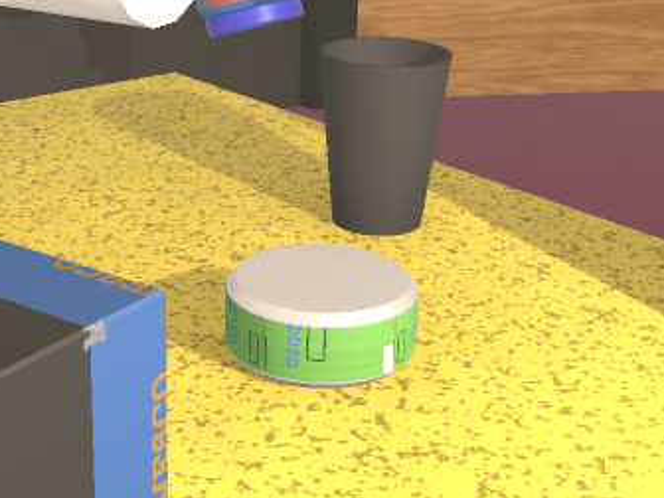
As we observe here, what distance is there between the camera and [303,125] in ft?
2.987

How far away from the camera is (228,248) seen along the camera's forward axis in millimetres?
692

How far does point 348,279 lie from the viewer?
0.569 m

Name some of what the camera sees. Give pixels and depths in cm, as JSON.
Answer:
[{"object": "cup", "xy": [382, 129], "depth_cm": 68.6}, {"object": "can", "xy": [321, 315], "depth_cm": 53.5}]

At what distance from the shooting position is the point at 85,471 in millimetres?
232
